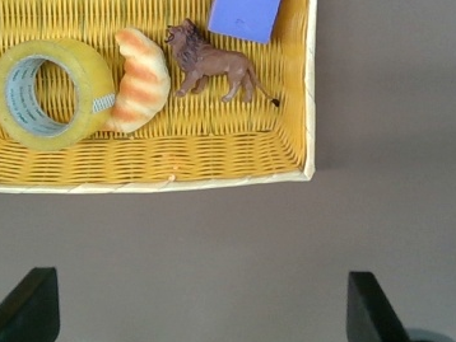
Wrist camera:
If you stood in front of the camera, facing it, which way, left or right, would you turn your head to look straight at the tape?

Right.

Fill the blank with right or left so the sentence is incorrect for the camera view: 'The gripper is not to the ___ of the tape.'

Right.

